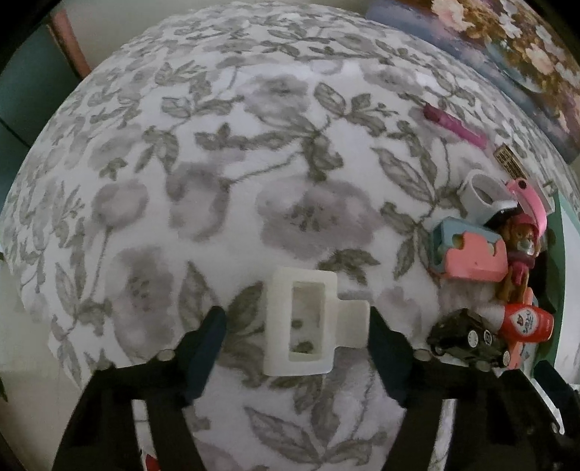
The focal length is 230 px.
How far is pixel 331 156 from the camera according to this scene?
156 millimetres

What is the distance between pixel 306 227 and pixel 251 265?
4.0 cm

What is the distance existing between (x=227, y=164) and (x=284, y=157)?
0.132ft

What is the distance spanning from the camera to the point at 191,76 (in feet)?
0.635

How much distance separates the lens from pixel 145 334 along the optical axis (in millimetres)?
118

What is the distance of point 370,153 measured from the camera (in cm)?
15.8

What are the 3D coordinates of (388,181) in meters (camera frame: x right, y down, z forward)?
(0.071, -0.040, 0.151)

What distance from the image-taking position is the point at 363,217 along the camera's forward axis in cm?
14.2

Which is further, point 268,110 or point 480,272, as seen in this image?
point 268,110

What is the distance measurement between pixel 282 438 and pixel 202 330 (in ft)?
0.291

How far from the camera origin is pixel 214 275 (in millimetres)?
130

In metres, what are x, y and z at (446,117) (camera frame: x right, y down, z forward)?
(0.155, -0.121, 0.167)

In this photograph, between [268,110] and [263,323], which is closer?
[263,323]

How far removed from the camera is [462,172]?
158 millimetres

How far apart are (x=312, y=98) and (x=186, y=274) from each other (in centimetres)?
17.4

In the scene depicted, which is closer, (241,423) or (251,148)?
(241,423)

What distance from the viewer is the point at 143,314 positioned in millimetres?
121
